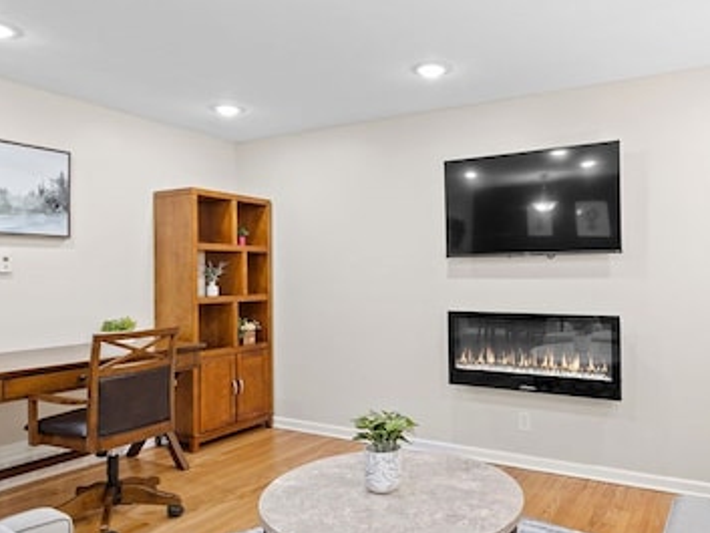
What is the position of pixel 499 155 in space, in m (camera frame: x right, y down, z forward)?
(0.93, -0.69, 3.58)

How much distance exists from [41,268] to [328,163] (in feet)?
6.56

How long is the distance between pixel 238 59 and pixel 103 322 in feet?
6.59

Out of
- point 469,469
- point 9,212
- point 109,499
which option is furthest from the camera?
point 9,212

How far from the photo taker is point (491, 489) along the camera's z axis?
1.94m

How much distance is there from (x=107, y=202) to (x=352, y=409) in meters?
2.21

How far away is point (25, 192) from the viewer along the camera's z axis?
12.2 ft

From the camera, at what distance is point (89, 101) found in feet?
13.2

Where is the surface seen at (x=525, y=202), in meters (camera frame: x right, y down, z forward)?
(1.06, -0.39, 3.42)

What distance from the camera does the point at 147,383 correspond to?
3.09m

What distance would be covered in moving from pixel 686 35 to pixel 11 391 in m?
3.65

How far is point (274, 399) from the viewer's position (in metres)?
4.71

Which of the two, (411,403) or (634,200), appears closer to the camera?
(634,200)

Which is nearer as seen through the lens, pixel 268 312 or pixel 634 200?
pixel 634 200

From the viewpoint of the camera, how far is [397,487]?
2006 mm

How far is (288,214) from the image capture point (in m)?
4.68

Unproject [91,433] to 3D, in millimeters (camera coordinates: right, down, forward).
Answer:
(-1217, 797, 2819)

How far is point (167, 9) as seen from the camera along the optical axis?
8.70ft

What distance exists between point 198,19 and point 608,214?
2.30m

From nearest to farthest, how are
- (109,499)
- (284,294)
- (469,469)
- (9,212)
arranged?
(469,469) < (109,499) < (9,212) < (284,294)

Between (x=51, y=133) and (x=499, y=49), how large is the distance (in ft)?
9.06

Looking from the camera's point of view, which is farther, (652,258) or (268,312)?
(268,312)

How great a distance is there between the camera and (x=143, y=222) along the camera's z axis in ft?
14.3
